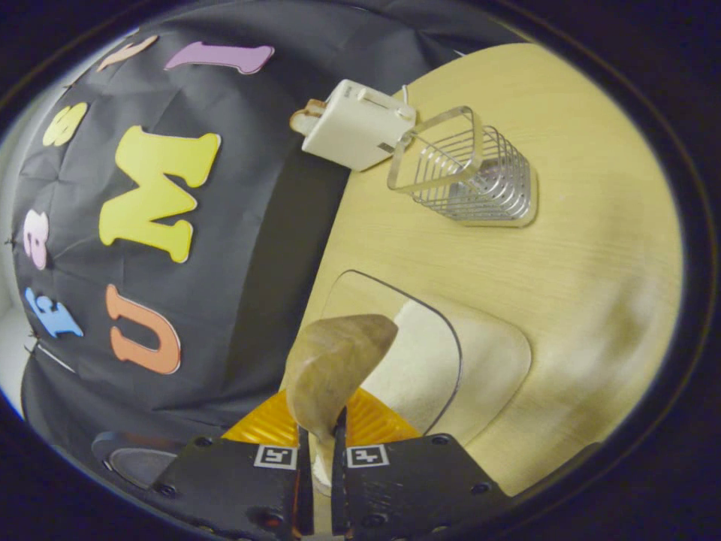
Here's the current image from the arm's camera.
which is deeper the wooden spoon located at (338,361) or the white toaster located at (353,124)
white toaster
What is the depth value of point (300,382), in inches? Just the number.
2.9
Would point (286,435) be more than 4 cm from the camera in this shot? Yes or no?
Yes
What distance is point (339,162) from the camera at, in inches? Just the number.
19.8
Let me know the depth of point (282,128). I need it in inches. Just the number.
18.1
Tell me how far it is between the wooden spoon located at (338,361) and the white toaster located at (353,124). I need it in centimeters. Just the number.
40.7
